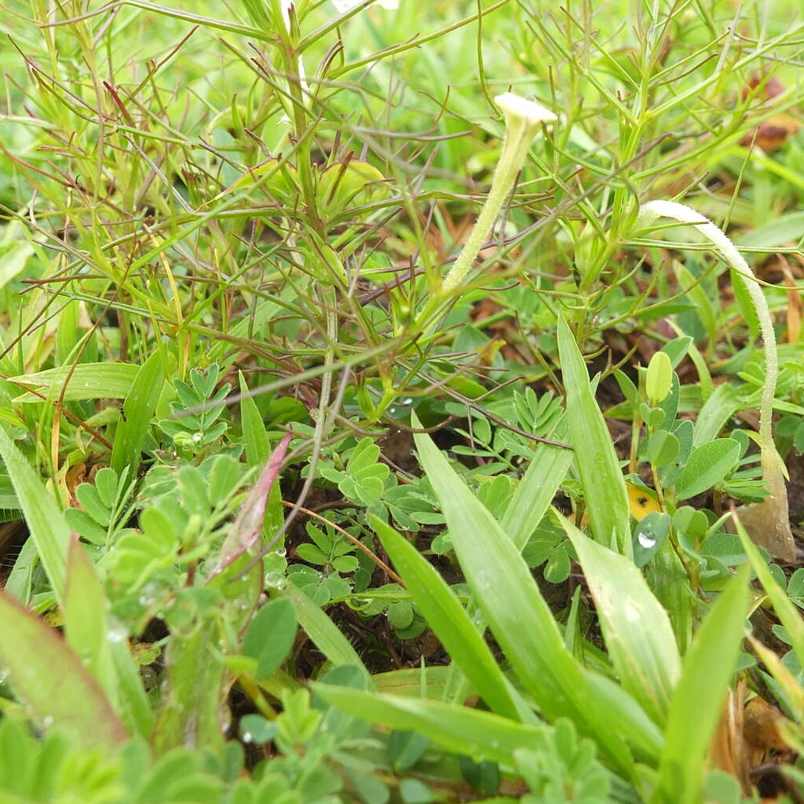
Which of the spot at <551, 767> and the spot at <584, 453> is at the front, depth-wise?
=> the spot at <551, 767>
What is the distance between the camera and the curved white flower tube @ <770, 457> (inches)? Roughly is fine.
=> 6 inches
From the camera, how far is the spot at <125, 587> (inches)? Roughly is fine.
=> 4 inches
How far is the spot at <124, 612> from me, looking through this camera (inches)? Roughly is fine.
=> 4 inches
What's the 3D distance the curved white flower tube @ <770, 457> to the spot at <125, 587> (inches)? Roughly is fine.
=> 3 inches
